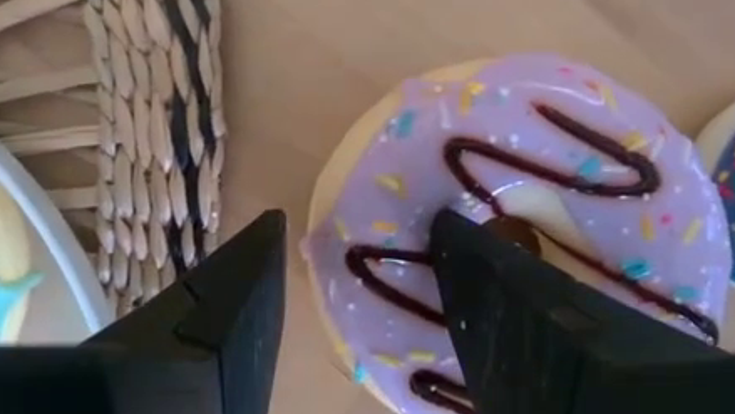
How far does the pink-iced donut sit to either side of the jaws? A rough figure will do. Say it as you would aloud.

Right: one inch

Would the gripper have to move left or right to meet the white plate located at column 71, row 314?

Left

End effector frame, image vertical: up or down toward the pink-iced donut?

Up

